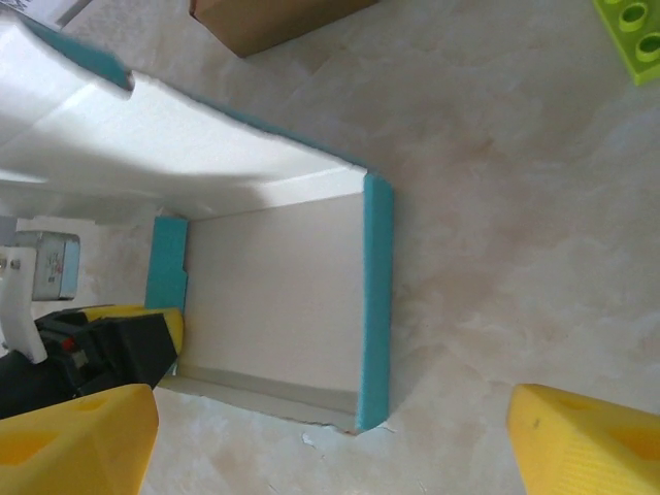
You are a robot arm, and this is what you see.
Operator: Relative to the green toy brick at column 631, row 21, which way, left or right in the camera view, is the gripper's sideways misalignment?
Robot: left
Operator: Seen through the back of a slide of this image, which side holds the green toy brick at column 631, row 21, right or left?
Robot: left
